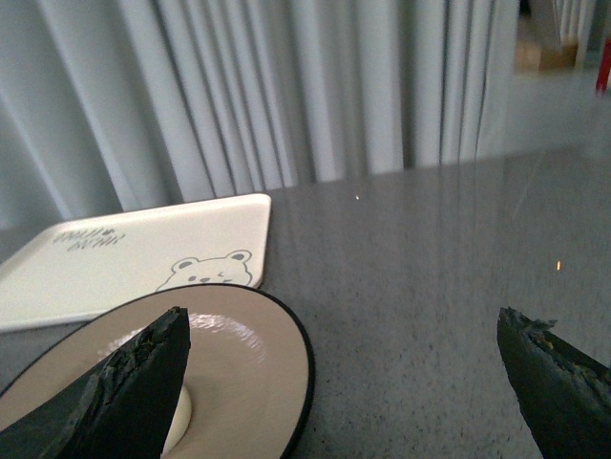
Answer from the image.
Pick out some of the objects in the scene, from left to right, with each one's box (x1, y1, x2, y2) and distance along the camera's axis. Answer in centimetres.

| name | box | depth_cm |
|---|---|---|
| white curtain | [0, 0, 517, 229] | 59.4 |
| white cutting board | [0, 194, 271, 331] | 52.0 |
| brown plate | [0, 285, 314, 459] | 27.7 |
| white round object | [161, 385, 192, 456] | 24.2 |

